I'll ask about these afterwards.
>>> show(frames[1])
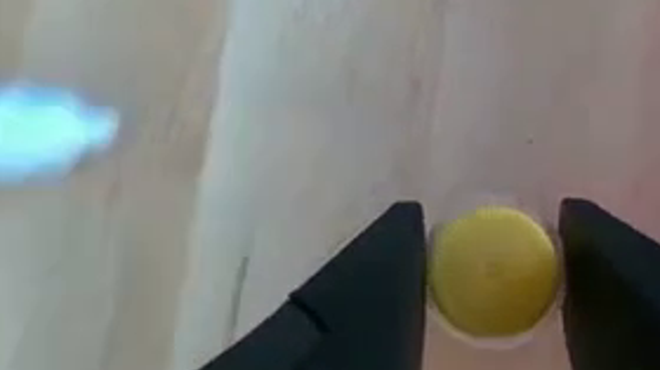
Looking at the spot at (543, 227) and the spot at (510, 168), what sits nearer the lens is the spot at (543, 227).
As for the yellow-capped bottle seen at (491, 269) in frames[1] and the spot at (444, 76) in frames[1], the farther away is the spot at (444, 76) in frames[1].
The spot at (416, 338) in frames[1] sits 0.093 metres from the camera.
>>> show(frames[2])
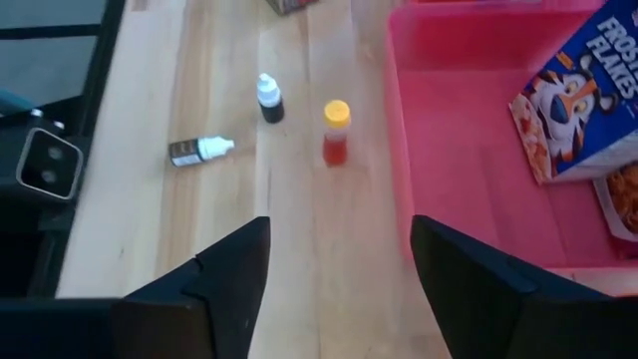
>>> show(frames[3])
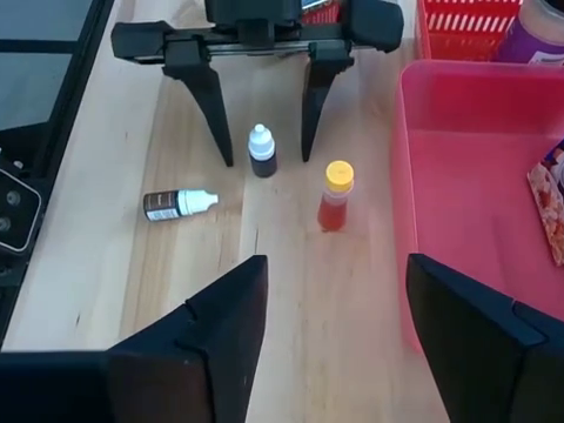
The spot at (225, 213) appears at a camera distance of 0.277 metres.
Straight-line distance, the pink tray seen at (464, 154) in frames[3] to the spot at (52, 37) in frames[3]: 1.742 metres.
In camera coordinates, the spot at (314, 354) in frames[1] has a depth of 0.066 metres.
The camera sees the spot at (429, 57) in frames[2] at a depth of 0.275 metres.
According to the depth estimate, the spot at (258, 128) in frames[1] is 0.163 metres from the camera.
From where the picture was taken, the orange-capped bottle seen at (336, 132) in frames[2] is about 0.214 metres away.
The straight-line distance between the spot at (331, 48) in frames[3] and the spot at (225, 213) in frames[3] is 0.133 metres.
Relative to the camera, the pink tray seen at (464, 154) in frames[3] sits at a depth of 0.286 metres.
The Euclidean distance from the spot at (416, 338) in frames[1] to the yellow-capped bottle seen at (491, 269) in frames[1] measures 0.012 metres.
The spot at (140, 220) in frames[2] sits 0.247 metres from the camera.
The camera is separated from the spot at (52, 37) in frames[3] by 1.538 metres.
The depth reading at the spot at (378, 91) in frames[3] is 0.316 metres.
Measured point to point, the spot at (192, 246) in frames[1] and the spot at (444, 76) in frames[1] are 0.062 metres apart.
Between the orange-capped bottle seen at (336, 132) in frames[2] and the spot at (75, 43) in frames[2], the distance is 1.633 metres.
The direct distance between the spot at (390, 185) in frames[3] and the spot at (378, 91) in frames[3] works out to 0.089 metres.
